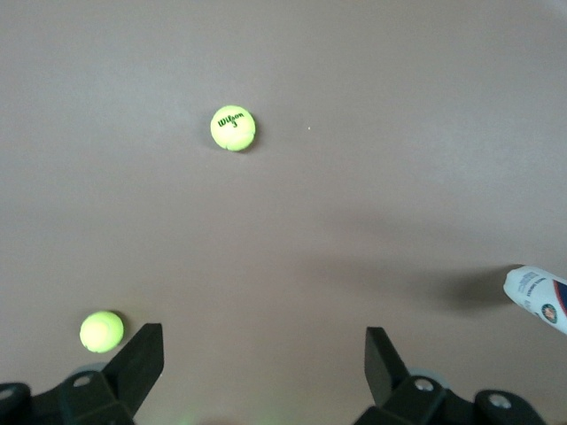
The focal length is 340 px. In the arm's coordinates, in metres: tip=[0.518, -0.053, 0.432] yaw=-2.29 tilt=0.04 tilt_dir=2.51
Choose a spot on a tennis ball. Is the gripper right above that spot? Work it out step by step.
Tennis ball: at (233, 127)
Where the gripper would land: (279, 219)
Offset right in the picture ≈ -0.064 m
Offset up in the picture ≈ 0.149 m
Picture right, in the arm's axes = (cos(yaw), sin(yaw)) = (cos(-2.29), sin(-2.29)) = (-0.659, -0.752)
Picture up, in the arm's axes = (-sin(yaw), cos(yaw)) = (0.752, -0.659)
Move = offset right × picture right + offset up × picture up = -0.064 × (-0.659, -0.752) + 0.149 × (0.752, -0.659) = (0.154, -0.050) m
Target = tip + move = (0.518, -0.053) + (0.154, -0.050) = (0.672, -0.103) m
Distance to move = √(0.154² + (-0.050)²) = 0.162 m
Lined up (within 0.02 m)? 0.162 ≥ 0.02, so no
